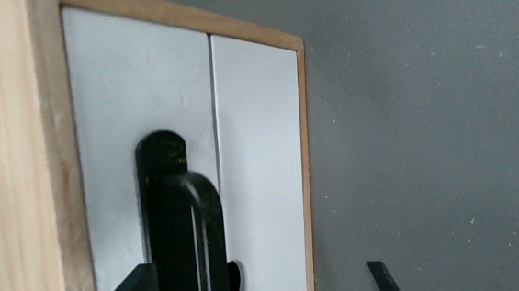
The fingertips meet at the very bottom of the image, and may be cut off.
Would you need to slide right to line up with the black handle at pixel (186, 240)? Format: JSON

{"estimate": false}

